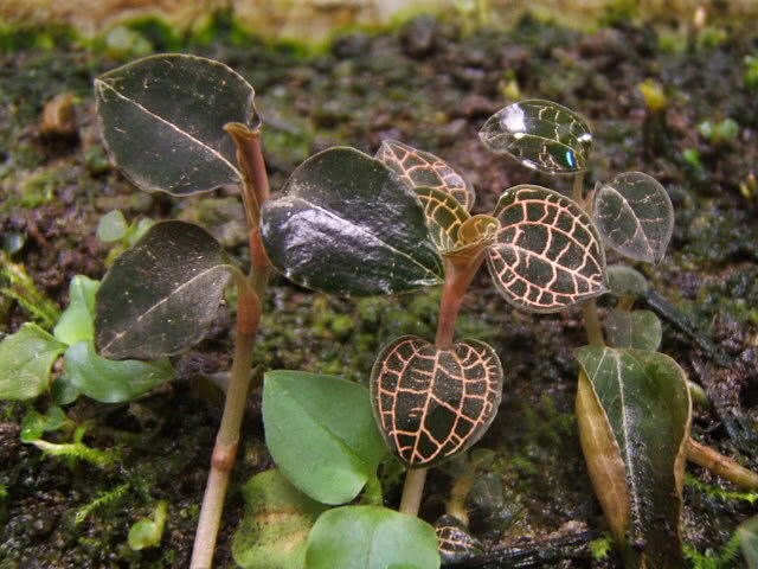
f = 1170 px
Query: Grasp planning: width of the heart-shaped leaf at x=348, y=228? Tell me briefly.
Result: The heart-shaped leaf at x=348, y=228 measures 1.2 inches across.
